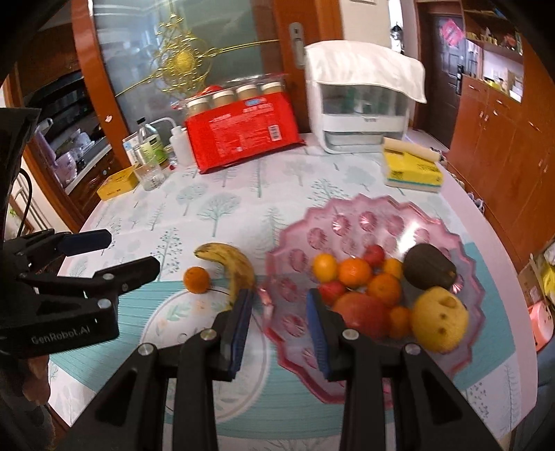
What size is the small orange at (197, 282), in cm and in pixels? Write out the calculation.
Real span ≈ 4.0 cm
Opposite edges: (197, 266), (197, 294)
Apparent span = 294 - 266 = 28 px
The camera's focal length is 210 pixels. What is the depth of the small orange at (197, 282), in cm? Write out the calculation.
Distance from the camera = focal length * real span / apparent span = 210 * 4.0 / 28 = 30.0 cm
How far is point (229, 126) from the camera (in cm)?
46.6
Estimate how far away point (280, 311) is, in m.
0.21
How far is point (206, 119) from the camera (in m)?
0.45
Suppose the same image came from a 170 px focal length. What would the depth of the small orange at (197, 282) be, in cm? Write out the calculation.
Distance from the camera = focal length * real span / apparent span = 170 * 4.0 / 28 = 24.3 cm
